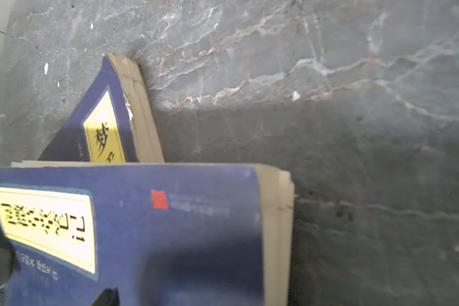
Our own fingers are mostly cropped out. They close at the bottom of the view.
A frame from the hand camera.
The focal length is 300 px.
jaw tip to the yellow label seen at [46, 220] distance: 0.093 m
